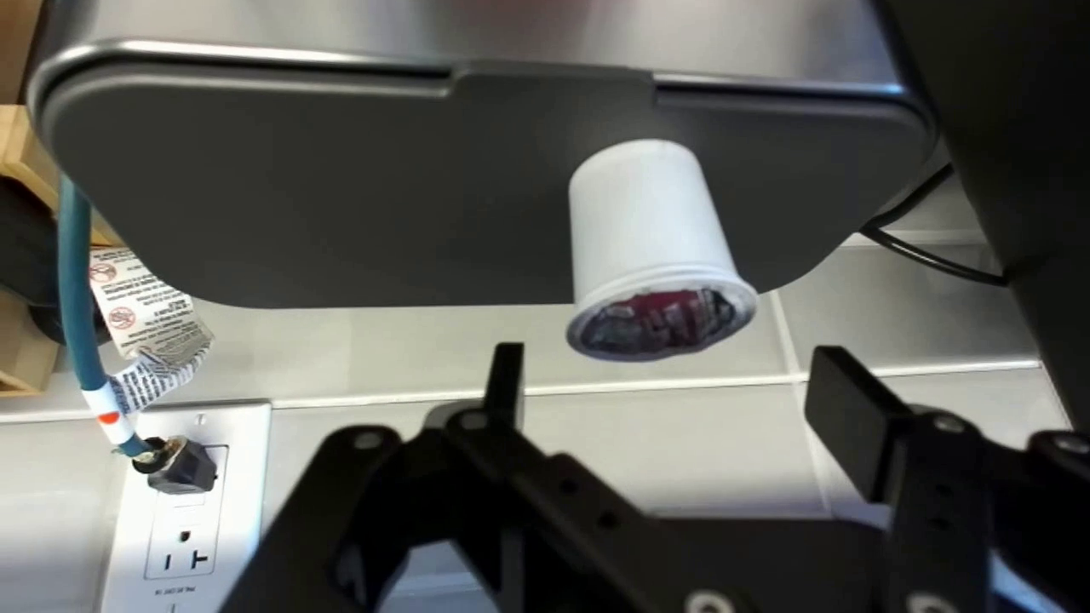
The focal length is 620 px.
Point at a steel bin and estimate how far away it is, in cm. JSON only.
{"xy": [341, 195], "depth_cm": 16.8}
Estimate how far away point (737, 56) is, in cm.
15.4
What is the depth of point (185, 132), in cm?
14.2
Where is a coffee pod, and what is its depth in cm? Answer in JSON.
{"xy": [646, 218], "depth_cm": 14.8}
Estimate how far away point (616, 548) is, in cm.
8.0
